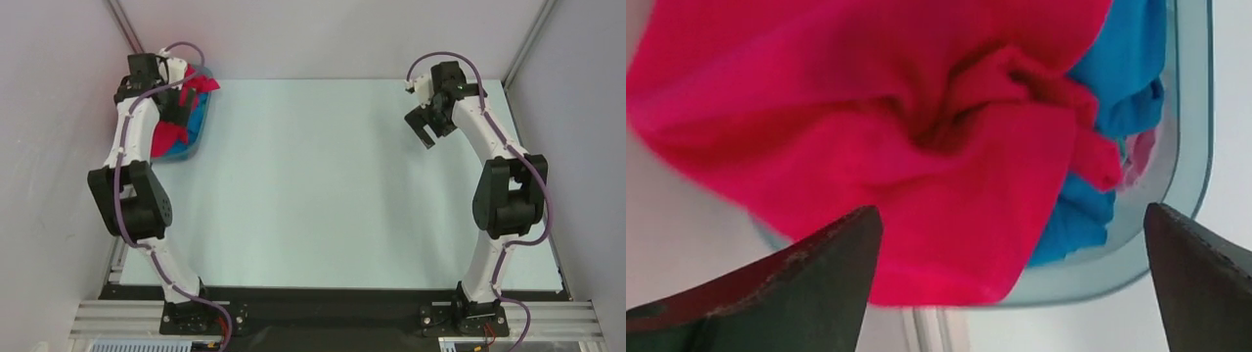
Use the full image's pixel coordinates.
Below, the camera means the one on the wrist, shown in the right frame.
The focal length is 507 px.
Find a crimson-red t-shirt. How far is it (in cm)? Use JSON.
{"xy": [858, 37], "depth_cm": 16.8}
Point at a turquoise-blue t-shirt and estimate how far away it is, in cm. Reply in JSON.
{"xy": [1135, 37], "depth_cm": 19.3}
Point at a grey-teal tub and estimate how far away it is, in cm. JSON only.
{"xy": [1186, 37], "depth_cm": 20.5}
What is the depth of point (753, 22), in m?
0.193
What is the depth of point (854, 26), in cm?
16.7
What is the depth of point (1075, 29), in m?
0.173
